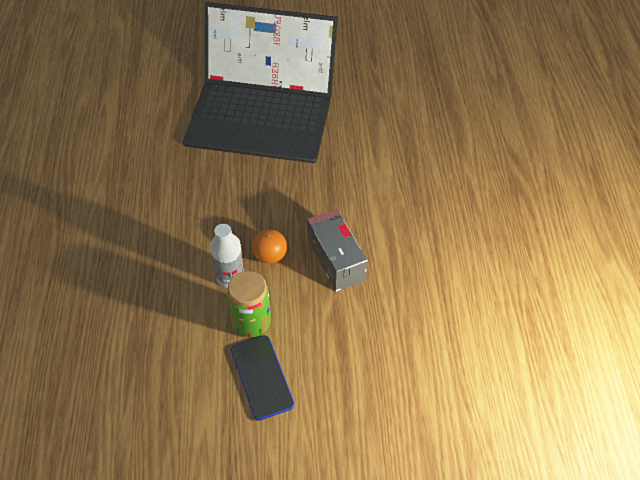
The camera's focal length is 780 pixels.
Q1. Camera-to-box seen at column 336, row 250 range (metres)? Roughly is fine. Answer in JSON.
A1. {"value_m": 1.5}

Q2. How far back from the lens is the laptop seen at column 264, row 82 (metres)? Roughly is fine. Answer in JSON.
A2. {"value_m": 1.8}

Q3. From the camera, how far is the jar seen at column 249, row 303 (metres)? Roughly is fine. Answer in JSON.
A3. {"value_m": 1.3}

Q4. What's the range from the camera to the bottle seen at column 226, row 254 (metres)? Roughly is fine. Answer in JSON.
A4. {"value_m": 1.4}

